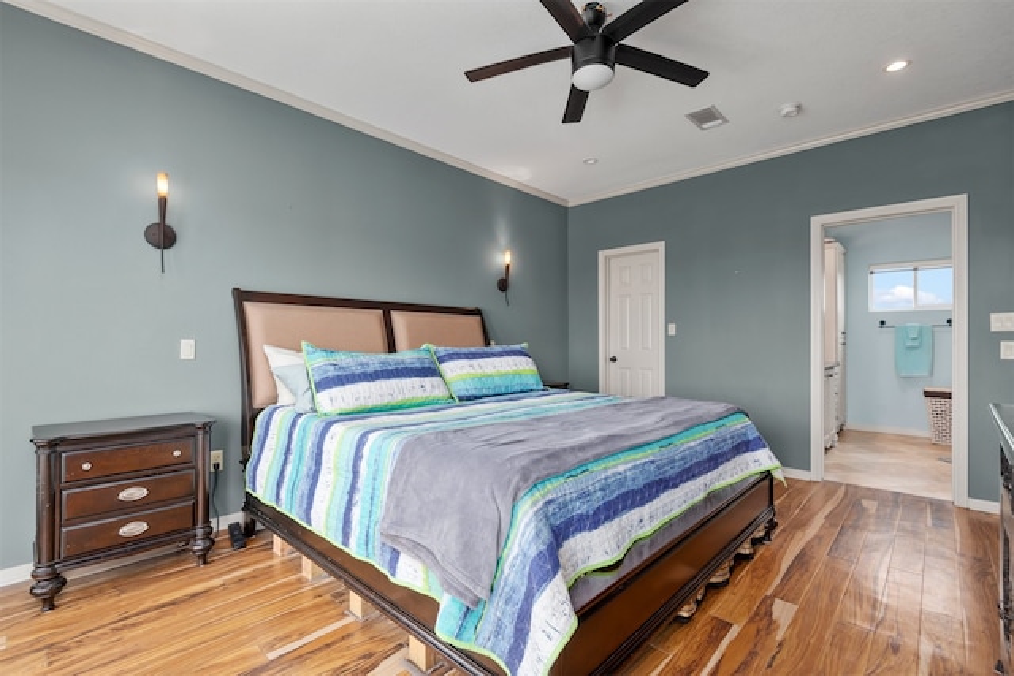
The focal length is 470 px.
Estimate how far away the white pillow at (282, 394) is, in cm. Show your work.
Edge pixels: (273, 345), (289, 405)
True span ≈ 36.1 cm
Span in pixels = sqrt((289 - 273)^2 + (405 - 345)^2) = 62 px
Distance from the camera = focal length * true span / span in pixels = 470 * 36.1 / 62 = 273.7 cm
